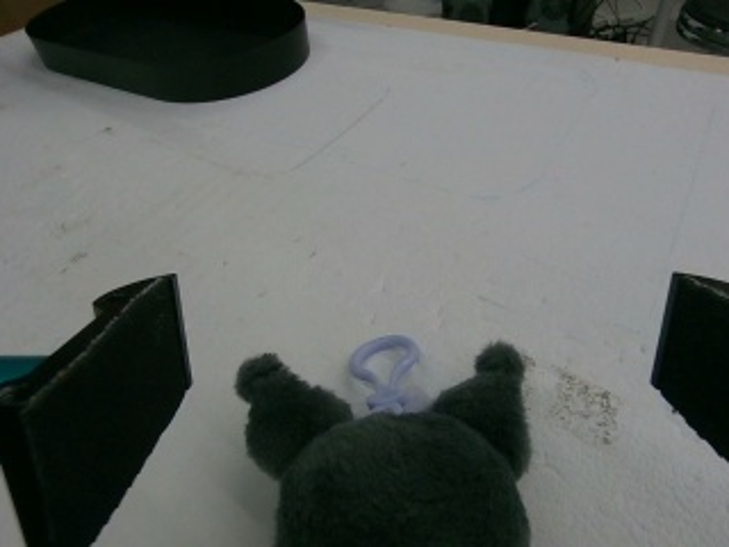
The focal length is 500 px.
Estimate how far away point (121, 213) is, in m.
0.29
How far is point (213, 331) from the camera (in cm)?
21.7
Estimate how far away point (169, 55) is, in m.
0.45
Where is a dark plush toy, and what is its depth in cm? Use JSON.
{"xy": [397, 479], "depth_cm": 11.5}
